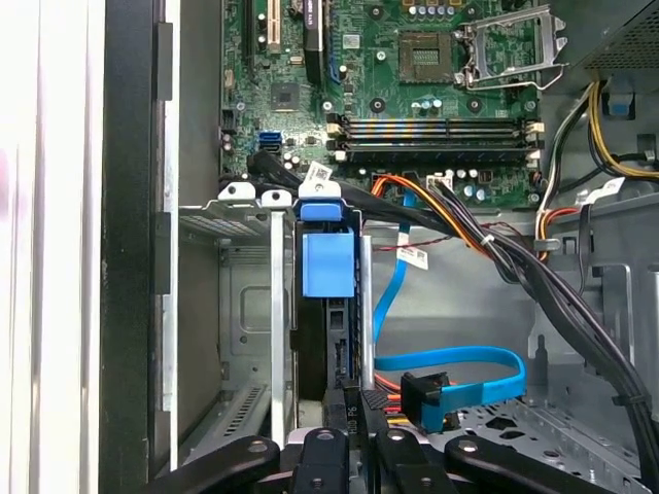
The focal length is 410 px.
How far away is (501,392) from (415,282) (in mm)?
186

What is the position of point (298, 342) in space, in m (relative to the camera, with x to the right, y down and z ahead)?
(-0.012, 0.037, 0.170)

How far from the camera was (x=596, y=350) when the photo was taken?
19.8cm

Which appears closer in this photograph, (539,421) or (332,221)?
(332,221)

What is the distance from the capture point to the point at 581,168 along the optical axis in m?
0.321

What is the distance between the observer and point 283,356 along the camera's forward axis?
170 millimetres

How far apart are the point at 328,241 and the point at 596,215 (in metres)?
0.180

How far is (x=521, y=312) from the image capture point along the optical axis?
324 millimetres

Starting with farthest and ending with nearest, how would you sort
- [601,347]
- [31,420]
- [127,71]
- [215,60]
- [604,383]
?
[31,420]
[215,60]
[604,383]
[601,347]
[127,71]

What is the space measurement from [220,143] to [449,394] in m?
0.244

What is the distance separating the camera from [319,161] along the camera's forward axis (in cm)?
31.1

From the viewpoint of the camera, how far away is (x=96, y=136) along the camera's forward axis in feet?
1.086

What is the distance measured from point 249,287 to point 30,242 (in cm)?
18.3

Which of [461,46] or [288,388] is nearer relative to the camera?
[288,388]

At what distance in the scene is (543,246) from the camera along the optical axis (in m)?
0.283

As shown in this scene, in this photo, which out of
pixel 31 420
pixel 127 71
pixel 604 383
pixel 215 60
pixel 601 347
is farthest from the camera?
pixel 31 420

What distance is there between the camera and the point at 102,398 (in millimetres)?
148

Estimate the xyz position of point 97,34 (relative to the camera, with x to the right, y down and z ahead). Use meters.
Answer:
(-0.192, -0.182, 0.336)

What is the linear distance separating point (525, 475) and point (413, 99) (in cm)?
27.7

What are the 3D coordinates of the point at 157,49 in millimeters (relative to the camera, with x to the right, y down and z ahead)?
(-67, -79, 158)

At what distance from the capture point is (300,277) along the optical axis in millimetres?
171

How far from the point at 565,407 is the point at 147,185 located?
303 mm

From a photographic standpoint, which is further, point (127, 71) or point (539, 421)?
point (539, 421)
